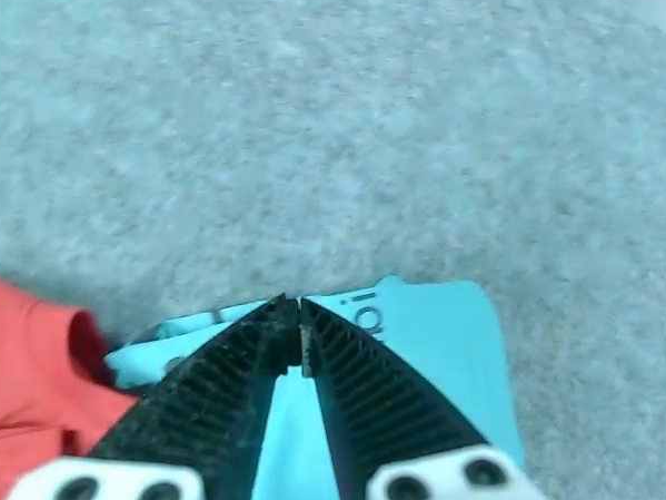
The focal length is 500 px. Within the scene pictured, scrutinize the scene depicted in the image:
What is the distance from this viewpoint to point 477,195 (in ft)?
0.88

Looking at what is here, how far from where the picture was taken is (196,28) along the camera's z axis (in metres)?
0.24

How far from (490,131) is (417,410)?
0.708ft

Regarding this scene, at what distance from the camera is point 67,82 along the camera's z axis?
0.738 feet

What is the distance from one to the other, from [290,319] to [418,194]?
15.2cm

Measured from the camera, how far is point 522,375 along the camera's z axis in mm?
266

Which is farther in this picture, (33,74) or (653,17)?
(653,17)

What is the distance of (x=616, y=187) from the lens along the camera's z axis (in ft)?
0.96

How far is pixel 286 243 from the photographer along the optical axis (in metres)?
0.24

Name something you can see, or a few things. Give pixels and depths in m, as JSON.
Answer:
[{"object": "teal shirt", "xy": [428, 363], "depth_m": 0.222}]

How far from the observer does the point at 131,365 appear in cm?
19.7

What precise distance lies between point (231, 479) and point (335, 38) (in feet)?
0.75

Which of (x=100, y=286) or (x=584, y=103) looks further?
(x=584, y=103)

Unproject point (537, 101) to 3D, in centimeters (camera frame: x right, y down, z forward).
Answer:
(11.5, -8.3, 28.5)

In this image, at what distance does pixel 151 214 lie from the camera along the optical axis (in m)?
0.23

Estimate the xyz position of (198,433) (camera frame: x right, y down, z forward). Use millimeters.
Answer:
(-23, 31, 87)

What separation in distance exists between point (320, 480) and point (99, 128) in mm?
180

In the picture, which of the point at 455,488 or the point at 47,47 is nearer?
the point at 455,488
